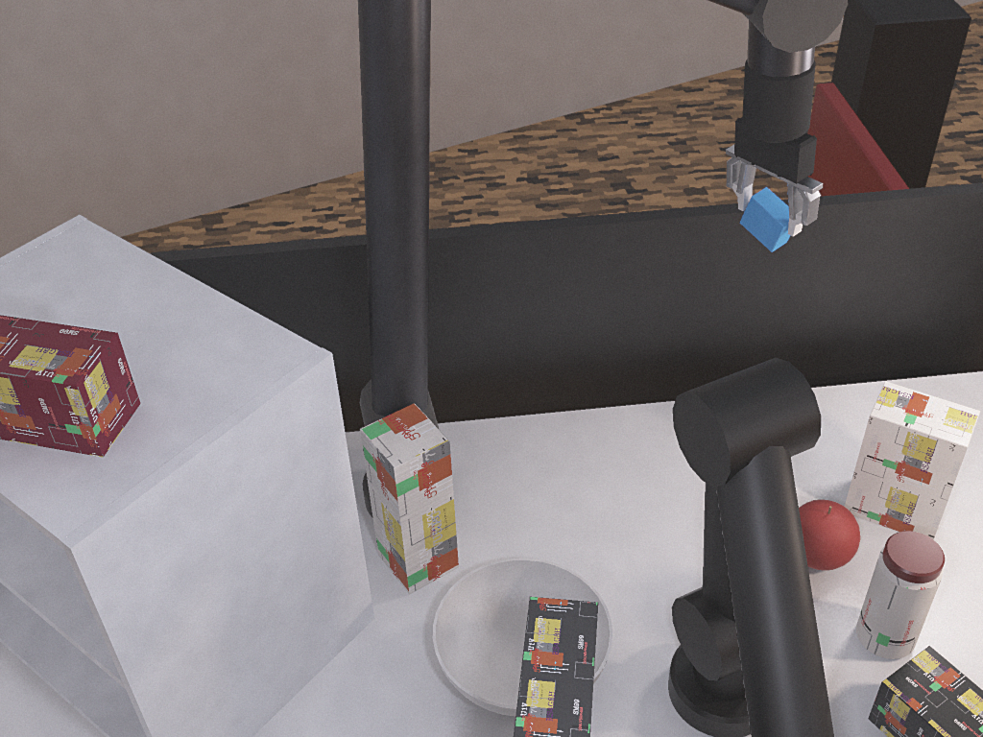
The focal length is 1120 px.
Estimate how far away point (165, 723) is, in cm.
98.5
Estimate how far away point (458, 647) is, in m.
1.162
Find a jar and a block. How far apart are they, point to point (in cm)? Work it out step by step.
Jar: at (900, 594), depth ~ 108.6 cm
Block: at (767, 219), depth ~ 116.8 cm
Gap in the image plane ~ 39.1 cm
Depth gap = 116.8 - 108.6 = 8.2 cm
Distance = sqrt(gap in the image plane**2 + depth gap**2) = sqrt(39.1**2 + 8.2**2) = 40.0 cm
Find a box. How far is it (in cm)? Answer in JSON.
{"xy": [411, 496], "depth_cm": 114.1}
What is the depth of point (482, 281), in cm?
137.1
